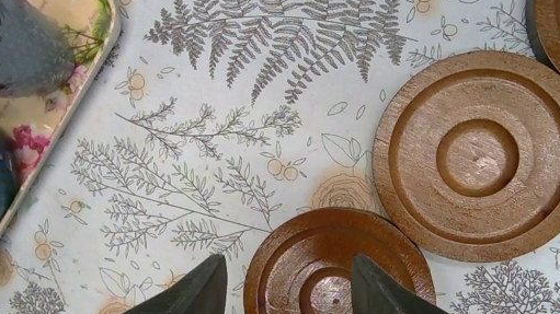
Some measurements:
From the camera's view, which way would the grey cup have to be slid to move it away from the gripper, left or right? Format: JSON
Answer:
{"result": "left"}
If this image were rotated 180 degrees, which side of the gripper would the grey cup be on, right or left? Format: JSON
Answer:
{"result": "right"}
